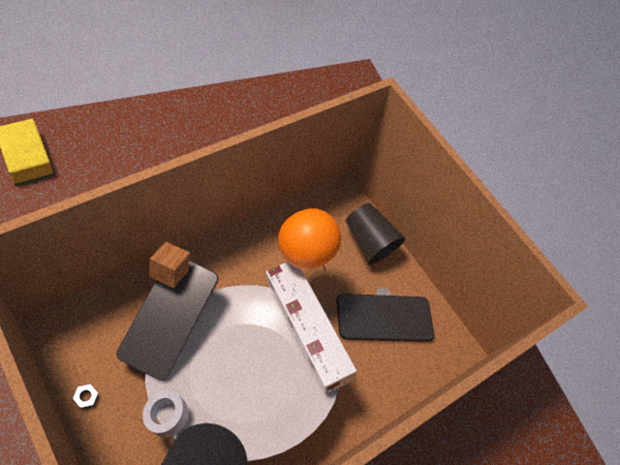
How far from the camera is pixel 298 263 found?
0.719 meters

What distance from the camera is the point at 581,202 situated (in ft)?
7.197

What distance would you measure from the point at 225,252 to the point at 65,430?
0.331 meters

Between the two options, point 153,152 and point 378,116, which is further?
point 153,152

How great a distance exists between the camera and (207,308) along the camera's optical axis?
2.621ft

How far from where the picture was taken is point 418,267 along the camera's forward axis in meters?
0.927

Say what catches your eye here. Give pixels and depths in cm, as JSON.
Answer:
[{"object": "box", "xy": [311, 327], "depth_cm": 71.7}, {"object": "nut", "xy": [83, 390], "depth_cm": 71.4}, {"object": "phone", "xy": [385, 318], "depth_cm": 85.8}]

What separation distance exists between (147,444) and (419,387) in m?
0.389

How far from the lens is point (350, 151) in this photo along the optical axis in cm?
92.2

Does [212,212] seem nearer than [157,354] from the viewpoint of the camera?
No

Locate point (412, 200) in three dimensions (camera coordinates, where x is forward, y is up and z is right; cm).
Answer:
(87.5, 5.0, 15.7)

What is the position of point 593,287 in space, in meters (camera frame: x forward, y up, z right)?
(2.010, -0.190, 0.983)

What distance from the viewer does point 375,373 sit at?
82.3 cm

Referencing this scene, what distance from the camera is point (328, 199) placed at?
3.137ft

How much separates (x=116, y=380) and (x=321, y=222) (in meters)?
0.346

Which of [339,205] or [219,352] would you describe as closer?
[219,352]

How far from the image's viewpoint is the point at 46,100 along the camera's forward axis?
190.4 centimetres

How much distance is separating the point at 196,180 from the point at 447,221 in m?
0.366
